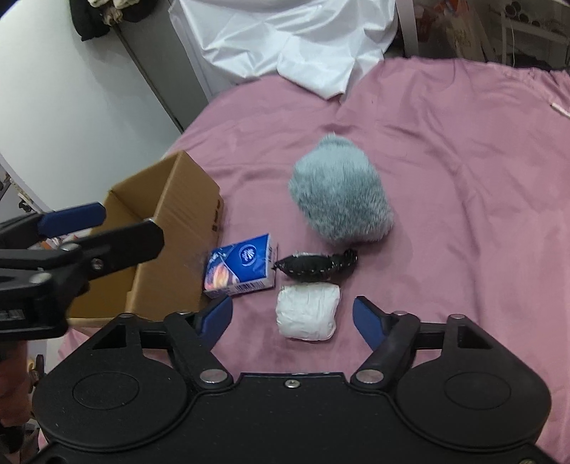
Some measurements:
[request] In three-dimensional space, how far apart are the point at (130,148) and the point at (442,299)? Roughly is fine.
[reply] About 1.61 m, straight-line.
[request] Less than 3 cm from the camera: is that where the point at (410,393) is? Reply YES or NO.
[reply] NO
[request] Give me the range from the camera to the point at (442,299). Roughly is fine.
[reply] Estimated at 0.17 m.
